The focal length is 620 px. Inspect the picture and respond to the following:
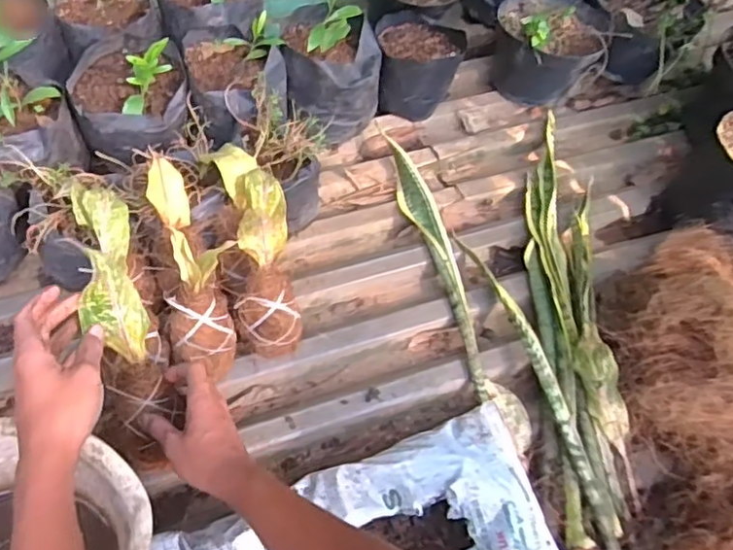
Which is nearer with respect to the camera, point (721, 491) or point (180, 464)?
point (180, 464)

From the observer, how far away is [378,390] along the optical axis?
0.745 meters

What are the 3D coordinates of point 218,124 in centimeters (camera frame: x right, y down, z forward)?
(-19.3, -19.5, 76.4)

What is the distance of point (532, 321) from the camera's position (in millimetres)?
825

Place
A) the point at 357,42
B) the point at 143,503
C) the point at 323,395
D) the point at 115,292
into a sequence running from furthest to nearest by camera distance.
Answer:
the point at 357,42, the point at 323,395, the point at 115,292, the point at 143,503

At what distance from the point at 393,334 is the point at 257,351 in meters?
0.167

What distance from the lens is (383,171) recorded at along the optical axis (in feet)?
3.004

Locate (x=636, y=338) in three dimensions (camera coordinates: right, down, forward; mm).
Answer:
(295, 67, 744)

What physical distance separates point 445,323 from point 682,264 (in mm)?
278

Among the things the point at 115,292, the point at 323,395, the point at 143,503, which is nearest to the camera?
the point at 143,503

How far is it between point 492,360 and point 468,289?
10.5 cm

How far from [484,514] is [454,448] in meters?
0.064

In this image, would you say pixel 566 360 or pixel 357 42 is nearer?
pixel 566 360

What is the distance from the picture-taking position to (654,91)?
0.960 m

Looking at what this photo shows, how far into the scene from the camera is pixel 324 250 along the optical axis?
0.854 metres

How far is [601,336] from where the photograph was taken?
30.26 inches

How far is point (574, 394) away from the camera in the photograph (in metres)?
0.753

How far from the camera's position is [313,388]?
74.4 cm

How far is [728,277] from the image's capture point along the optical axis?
741mm

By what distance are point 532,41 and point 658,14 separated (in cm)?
26.5

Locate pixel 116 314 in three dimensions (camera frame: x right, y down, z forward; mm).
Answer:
(-243, 38, 573)

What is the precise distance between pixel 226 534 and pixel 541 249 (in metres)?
0.527

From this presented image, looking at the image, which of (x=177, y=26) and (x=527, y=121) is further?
(x=527, y=121)
